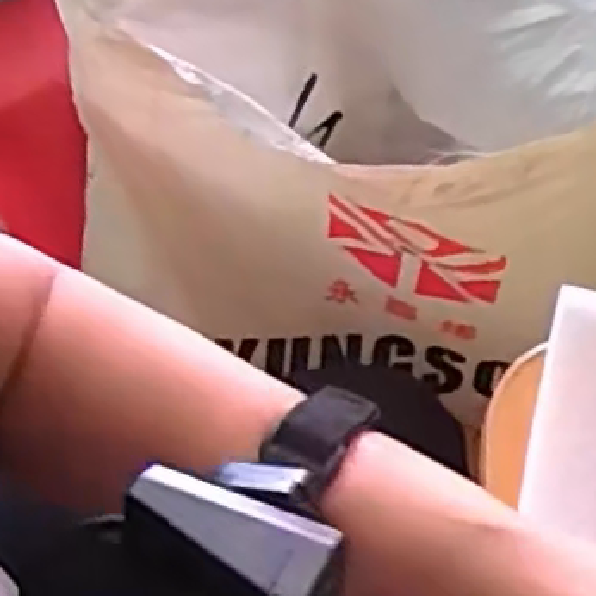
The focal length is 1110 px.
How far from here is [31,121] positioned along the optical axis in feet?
2.651

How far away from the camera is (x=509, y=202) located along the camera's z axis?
0.617 m

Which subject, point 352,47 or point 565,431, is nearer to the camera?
point 565,431

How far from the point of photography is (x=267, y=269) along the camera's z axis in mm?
772

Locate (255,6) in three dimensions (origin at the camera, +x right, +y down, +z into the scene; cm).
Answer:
(-3.4, -23.3, 87.1)

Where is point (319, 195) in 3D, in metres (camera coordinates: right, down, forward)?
(0.013, -0.062, 0.676)

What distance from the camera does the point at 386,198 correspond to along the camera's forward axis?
616 mm

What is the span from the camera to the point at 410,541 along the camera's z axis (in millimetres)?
356

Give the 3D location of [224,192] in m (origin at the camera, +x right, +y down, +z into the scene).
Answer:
(-0.046, -0.067, 0.702)

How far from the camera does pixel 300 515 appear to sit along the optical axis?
0.348 meters

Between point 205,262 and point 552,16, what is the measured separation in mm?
292

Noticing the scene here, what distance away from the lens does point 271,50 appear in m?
0.892

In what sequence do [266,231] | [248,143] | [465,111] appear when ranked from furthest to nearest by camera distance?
[465,111] > [266,231] > [248,143]

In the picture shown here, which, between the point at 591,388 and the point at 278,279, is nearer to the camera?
the point at 591,388

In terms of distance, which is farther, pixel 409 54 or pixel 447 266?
pixel 409 54

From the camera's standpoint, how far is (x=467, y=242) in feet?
2.112

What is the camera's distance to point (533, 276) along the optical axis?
69.3 cm

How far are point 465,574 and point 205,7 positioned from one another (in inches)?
24.48

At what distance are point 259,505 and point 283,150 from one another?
0.300 meters

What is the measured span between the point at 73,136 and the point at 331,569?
1.801 feet

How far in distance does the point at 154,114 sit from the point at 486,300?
0.238 m

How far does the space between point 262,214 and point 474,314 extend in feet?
0.513

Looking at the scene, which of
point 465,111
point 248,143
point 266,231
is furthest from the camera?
point 465,111
